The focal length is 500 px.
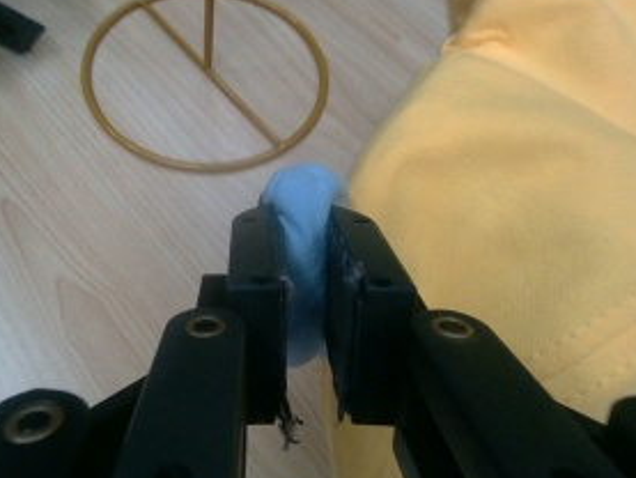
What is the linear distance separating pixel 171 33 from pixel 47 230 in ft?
0.530

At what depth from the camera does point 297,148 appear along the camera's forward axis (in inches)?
12.20

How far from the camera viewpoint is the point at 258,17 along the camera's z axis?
35.2 cm

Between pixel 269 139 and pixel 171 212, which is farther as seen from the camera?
pixel 269 139

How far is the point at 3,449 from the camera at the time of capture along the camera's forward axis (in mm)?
50

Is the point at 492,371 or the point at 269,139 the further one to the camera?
the point at 269,139

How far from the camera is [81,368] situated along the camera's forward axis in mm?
228

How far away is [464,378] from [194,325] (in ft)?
0.122

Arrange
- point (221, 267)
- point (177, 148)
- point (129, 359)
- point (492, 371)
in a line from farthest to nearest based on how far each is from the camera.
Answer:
point (177, 148) > point (221, 267) > point (129, 359) > point (492, 371)

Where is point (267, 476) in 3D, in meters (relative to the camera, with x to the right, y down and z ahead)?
(-0.024, 0.109, 0.229)

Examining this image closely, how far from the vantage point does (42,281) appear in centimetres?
24.0

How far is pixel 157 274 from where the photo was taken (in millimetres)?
256

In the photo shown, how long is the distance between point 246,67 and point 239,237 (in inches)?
10.39

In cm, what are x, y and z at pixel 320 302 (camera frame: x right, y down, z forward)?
(0.0, 1.3, 10.8)

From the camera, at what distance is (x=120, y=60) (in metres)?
0.310

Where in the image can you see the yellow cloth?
[565, 182]

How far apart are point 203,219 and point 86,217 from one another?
65 mm

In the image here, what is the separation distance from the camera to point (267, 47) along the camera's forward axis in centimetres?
34.2
